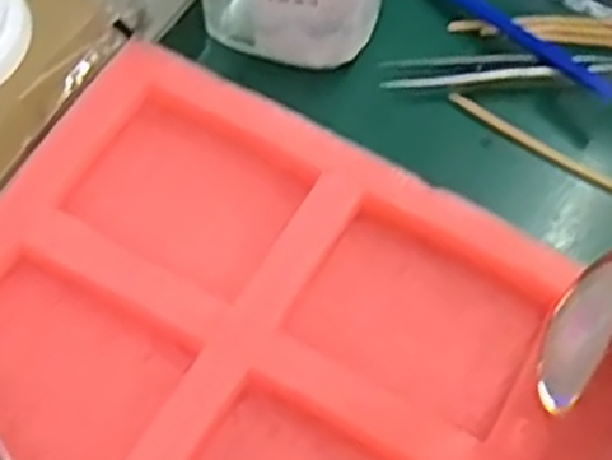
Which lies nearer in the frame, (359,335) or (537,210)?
(359,335)

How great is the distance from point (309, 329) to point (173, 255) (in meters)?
0.046

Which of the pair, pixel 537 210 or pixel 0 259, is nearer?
pixel 0 259

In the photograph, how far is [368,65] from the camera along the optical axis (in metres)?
0.355

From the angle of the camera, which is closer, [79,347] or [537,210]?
[79,347]

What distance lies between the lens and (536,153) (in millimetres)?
346

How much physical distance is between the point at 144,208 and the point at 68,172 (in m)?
0.026

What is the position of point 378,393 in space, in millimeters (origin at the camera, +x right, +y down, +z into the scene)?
(20, 45, 266)

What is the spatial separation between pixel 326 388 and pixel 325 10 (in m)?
0.132

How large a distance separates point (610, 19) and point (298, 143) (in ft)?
0.486

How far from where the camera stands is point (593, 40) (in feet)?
1.237

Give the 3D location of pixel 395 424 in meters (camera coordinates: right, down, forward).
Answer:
(0.024, 0.052, 0.260)

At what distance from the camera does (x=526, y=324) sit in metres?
0.291

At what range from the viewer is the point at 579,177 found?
341mm

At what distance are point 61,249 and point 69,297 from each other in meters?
0.014

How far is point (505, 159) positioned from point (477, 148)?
0.010 metres

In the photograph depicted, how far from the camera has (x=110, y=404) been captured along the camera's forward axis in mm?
261

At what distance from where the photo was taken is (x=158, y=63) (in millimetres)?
313

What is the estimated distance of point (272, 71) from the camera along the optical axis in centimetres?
36.0

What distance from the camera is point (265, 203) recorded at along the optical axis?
0.975 ft

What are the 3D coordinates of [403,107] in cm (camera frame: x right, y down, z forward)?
(3.5, -4.4, 35.4)
